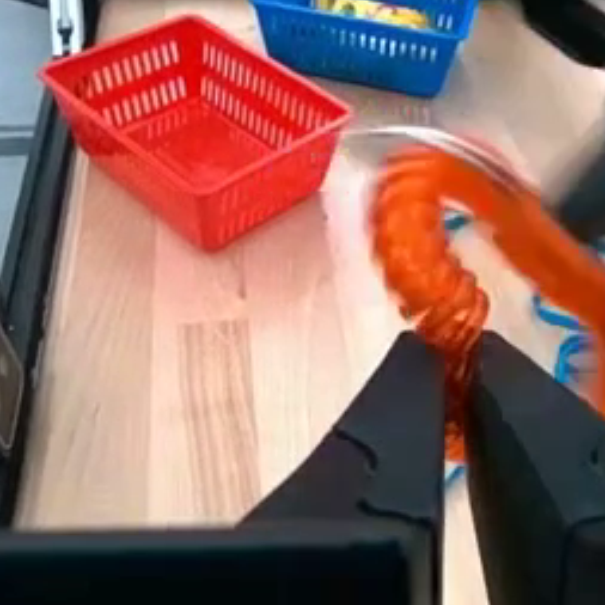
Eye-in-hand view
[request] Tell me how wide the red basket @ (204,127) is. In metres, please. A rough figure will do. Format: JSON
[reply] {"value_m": 0.15}
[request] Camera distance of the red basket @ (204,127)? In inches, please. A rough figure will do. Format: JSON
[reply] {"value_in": 20}
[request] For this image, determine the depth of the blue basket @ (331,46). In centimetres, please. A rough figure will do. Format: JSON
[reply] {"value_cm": 54}
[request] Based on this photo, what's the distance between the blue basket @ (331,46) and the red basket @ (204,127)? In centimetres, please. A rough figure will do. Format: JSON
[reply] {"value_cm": 11}
